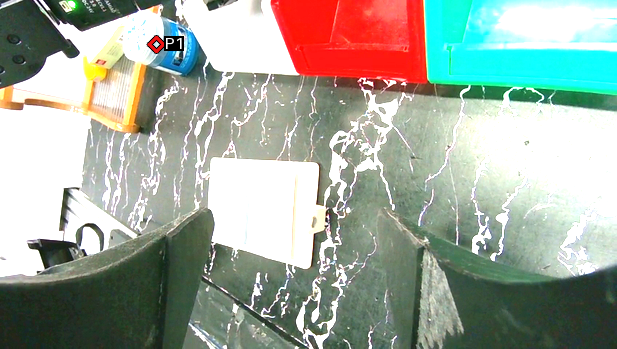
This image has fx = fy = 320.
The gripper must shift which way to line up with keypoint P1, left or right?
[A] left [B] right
A
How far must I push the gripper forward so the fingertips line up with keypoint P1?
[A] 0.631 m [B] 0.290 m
B
